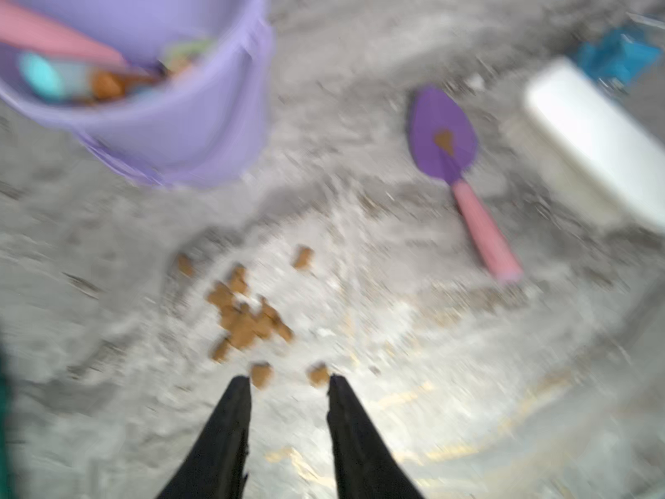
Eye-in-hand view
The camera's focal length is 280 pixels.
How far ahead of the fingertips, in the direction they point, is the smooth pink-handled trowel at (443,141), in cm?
The smooth pink-handled trowel at (443,141) is 27.6cm ahead.
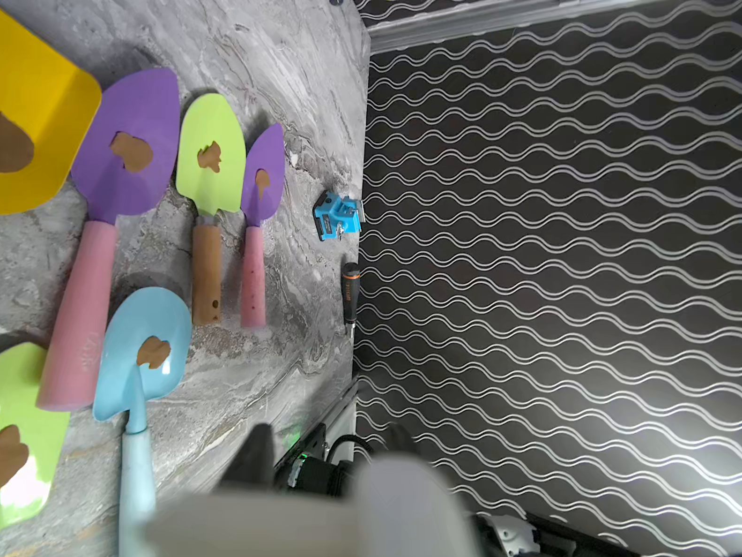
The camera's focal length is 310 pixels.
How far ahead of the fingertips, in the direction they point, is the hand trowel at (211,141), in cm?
The hand trowel at (211,141) is 24.4cm ahead.
